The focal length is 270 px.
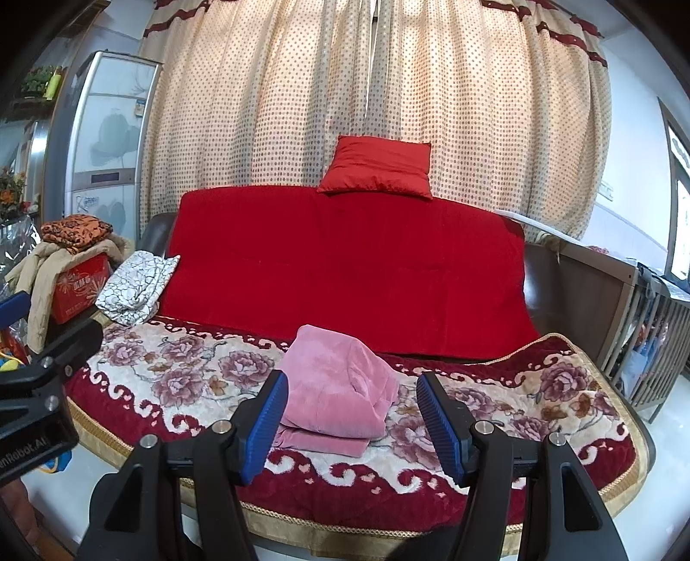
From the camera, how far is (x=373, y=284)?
81.5 cm

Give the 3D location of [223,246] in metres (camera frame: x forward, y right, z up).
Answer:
(0.881, -0.466, 0.207)

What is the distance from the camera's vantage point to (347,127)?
40.15 inches

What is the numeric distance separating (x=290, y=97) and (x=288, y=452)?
4.290ft

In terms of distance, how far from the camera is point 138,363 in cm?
51.5

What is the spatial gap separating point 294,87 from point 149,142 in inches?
34.77

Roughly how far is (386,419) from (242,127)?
131.1 centimetres

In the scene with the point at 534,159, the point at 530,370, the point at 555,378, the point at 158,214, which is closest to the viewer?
the point at 555,378

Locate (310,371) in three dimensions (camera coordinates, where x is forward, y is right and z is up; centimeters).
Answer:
(45.8, -7.0, -12.2)

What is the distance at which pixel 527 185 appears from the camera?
926 mm

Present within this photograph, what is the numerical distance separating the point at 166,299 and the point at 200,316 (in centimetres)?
19.6

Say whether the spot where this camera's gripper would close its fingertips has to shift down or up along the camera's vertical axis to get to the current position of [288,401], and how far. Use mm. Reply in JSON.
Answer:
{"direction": "down", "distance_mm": 117}

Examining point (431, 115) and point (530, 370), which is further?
point (431, 115)

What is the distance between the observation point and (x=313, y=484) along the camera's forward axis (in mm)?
336

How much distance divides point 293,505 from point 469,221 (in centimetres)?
94.0

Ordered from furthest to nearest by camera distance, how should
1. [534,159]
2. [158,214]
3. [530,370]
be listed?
1. [158,214]
2. [534,159]
3. [530,370]

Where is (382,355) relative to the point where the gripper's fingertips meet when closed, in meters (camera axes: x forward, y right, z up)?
(0.604, 0.092, -0.112)

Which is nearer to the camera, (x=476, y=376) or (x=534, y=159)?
(x=476, y=376)

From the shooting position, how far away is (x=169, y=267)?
0.861 metres

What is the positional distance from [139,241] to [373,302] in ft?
4.544

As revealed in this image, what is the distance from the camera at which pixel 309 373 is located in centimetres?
45.1

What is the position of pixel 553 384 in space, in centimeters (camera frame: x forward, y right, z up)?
(50.8, 52.7, -21.0)

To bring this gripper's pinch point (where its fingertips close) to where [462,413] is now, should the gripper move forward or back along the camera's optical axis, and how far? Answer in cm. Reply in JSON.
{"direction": "back", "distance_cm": 4.2}

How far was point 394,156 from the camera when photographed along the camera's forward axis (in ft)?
3.127

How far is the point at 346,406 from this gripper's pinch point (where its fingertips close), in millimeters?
271

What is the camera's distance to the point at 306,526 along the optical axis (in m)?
0.288

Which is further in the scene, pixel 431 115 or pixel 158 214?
pixel 158 214
